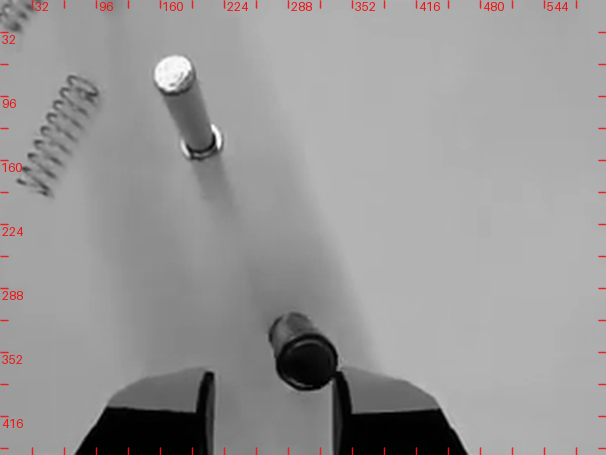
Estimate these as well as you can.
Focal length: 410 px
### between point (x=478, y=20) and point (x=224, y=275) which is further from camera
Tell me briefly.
Farther: point (x=478, y=20)

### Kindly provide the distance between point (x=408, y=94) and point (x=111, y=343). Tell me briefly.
About 162 millimeters, straight-line.

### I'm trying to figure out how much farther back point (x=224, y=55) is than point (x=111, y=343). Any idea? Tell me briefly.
Estimated 23 millimeters.

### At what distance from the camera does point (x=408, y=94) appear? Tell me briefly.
I'd estimate 171 millimeters.

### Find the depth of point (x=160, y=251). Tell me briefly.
Around 150 millimeters.

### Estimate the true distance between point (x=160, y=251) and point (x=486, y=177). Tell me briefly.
About 141 millimeters apart.

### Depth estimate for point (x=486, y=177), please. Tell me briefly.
Depth: 169 millimeters.

